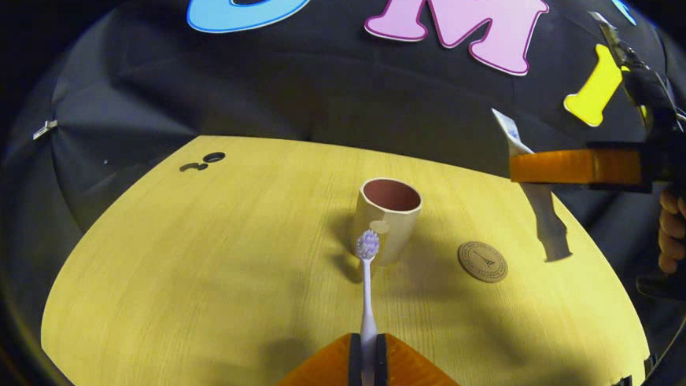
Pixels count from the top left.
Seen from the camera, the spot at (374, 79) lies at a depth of 47.8 centimeters.
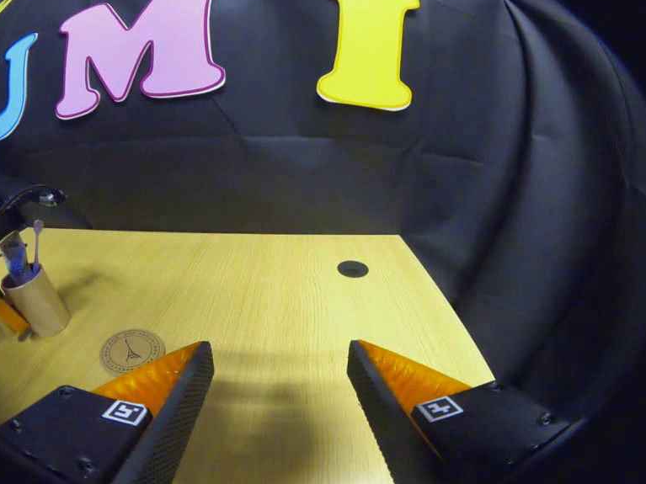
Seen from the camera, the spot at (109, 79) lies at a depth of 28.4 centimeters.
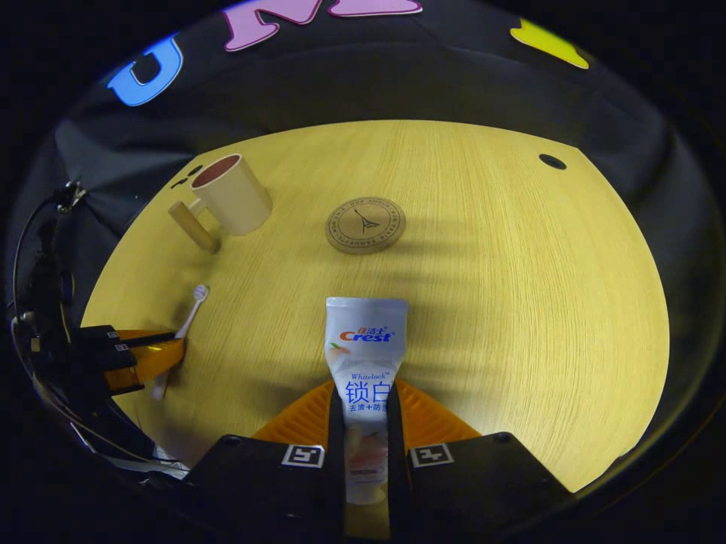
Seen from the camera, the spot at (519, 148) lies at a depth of 34.6 centimeters.
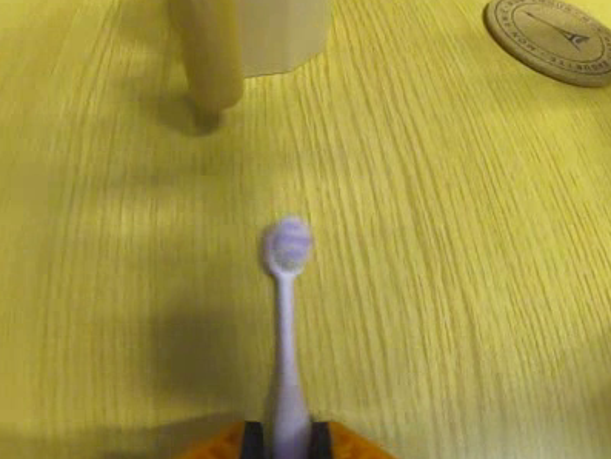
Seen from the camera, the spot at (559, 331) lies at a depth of 15.9 centimeters.
